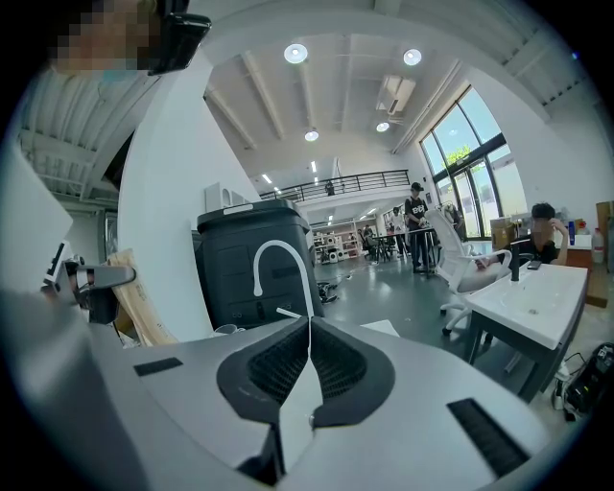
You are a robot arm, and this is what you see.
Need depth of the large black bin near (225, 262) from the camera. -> 59.5 cm
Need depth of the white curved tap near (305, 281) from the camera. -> 37.1 cm
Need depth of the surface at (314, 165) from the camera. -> 535.4 cm
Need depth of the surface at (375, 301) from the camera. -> 166.9 cm
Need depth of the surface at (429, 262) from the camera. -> 209.0 cm
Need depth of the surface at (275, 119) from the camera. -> 402.4 cm
